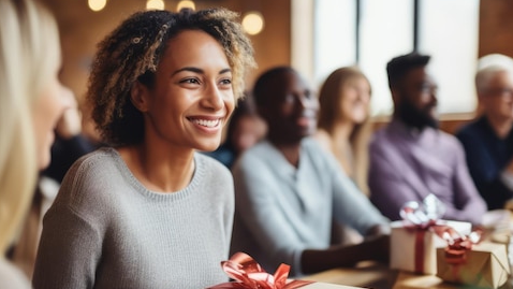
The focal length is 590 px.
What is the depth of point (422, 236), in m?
1.60
